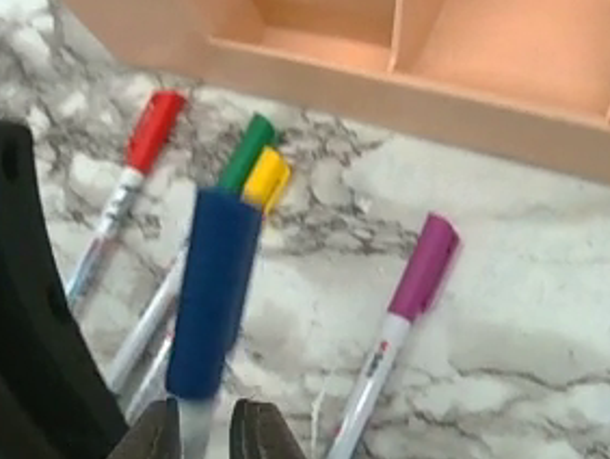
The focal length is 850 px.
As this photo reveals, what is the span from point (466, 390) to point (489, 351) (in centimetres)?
1.7

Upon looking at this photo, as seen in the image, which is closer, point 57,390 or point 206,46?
point 57,390

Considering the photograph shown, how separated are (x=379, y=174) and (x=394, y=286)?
0.050m

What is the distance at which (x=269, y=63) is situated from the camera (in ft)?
1.153

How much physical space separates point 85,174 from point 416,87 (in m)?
0.172

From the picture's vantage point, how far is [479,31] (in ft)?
1.095

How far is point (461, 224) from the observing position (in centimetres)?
33.4

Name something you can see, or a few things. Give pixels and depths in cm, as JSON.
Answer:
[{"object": "blue cap", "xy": [217, 286], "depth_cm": 14.8}]

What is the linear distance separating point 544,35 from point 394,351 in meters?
0.128

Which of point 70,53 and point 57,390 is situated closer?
point 57,390

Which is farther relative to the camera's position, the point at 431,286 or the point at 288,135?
the point at 288,135

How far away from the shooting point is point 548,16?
0.327 metres

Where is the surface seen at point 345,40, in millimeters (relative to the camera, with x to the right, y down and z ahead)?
(16, -79, 370)

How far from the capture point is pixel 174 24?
14.08 inches

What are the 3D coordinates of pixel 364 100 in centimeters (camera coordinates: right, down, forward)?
(2.3, -5.0, 34.5)

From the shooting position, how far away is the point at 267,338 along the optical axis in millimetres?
342

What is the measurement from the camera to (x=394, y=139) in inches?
14.09

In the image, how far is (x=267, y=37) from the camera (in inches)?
15.15
